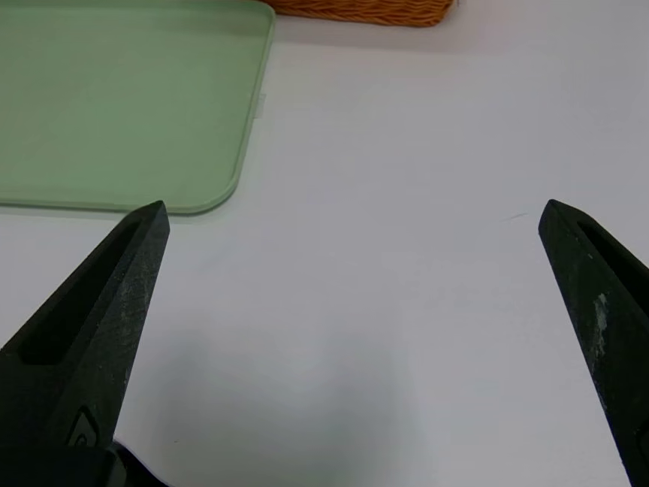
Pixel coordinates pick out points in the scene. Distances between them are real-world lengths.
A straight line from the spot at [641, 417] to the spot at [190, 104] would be 39 centimeters long.
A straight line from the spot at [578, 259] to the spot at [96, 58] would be 46 centimeters long.
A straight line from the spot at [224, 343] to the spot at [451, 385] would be 13 centimeters long.
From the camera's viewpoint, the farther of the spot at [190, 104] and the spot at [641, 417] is the spot at [190, 104].
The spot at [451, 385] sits 27 centimeters from the camera.
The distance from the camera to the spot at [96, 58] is 44 centimeters.
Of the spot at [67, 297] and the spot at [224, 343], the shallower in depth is the spot at [67, 297].
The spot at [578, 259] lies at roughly 10 centimeters from the camera.
